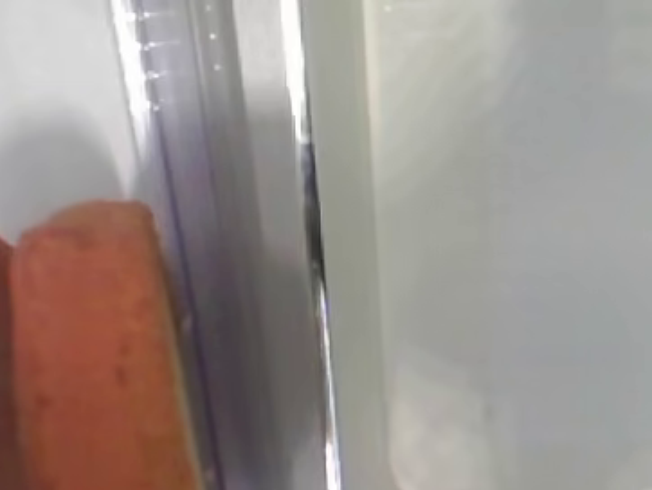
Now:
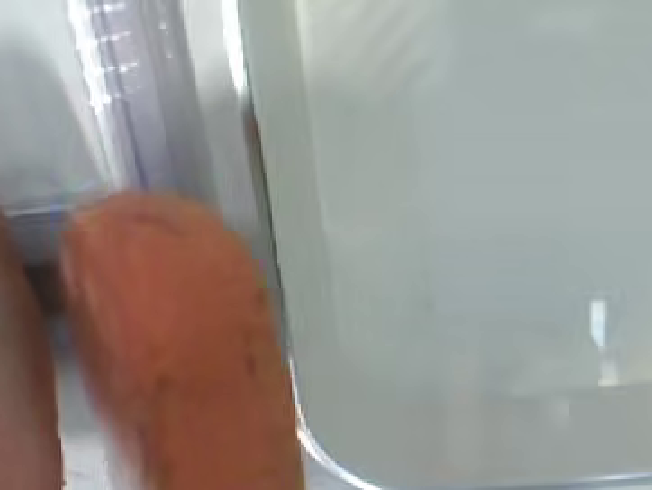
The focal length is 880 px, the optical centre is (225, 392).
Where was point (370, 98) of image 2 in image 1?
[440, 204]
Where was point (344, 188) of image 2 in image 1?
[405, 293]
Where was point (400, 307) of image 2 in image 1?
[456, 418]
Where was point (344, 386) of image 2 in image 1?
out of view
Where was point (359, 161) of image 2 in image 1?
[423, 267]
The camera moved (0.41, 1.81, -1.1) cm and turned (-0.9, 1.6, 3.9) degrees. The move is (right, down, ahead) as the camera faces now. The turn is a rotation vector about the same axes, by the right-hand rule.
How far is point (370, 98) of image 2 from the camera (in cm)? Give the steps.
Same point in image 1: (440, 204)
Lens distortion: small
With the camera's turn undone = (440, 204) rotated by (0.9, -1.6, -3.9) degrees = (401, 177)
Parallax in y = 177 - 98 = 79 px
Pixels from centre = 177 - 392 = -215 px
Depth = (focal length * move down - pixels from centre * move ahead) / parallax = (880 * 1.81 - (-215) * (-1.1)) / 79 = (1592.8 - 236.5) / 79 = 1356.3 / 79 = 17.2 cm
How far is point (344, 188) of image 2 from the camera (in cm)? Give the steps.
Same point in image 1: (405, 293)
Lens distortion: small
With the camera's turn undone = (405, 293) rotated by (0.9, -1.6, -3.9) degrees = (372, 268)
Parallax in y = 268 - 188 = 80 px
Pixels from centre = 268 - 392 = -124 px
Depth = (focal length * move down - pixels from centre * move ahead) / parallax = (880 * 1.81 - (-124) * (-1.1)) / 80 = (1592.8 - 136.4) / 80 = 1456.4 / 80 = 18.2 cm
